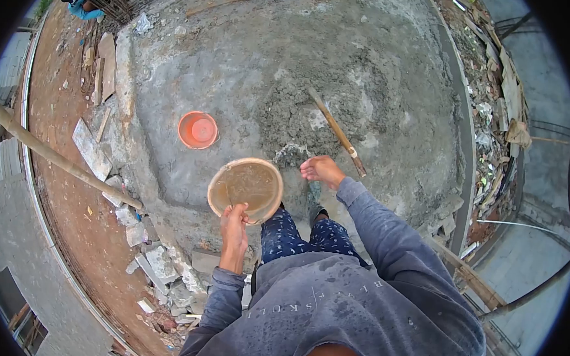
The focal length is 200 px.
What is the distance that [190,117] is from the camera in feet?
3.821

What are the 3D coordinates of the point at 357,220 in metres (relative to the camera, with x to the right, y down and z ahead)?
(0.175, 0.100, 0.451)

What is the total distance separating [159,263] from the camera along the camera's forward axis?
53.77 inches

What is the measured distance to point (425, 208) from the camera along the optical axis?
161.8cm

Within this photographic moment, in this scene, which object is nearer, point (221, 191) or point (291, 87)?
point (221, 191)

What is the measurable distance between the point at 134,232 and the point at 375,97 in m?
2.385

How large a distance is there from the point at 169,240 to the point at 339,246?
1.349m

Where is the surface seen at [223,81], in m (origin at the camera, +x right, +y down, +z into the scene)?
(-0.417, -0.662, 1.206)

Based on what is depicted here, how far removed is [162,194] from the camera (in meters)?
1.264

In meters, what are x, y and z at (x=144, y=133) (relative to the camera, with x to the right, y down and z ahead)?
(-0.994, -0.327, 1.133)

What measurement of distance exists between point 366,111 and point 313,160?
3.289ft

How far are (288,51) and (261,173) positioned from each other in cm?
101.5

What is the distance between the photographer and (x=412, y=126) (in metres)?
1.447

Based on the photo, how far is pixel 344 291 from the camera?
278 millimetres

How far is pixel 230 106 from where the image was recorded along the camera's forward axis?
49.45 inches

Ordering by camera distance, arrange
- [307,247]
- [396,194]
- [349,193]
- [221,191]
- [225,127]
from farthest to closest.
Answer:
[396,194]
[225,127]
[221,191]
[307,247]
[349,193]

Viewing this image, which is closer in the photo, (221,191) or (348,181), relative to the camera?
(348,181)

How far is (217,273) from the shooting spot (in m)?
0.390

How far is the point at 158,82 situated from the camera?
1135 millimetres

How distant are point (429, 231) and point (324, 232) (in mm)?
1267

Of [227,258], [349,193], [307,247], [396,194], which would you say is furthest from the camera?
[396,194]

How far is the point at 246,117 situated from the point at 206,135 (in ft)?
1.017

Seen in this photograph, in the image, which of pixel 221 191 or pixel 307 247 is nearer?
pixel 307 247
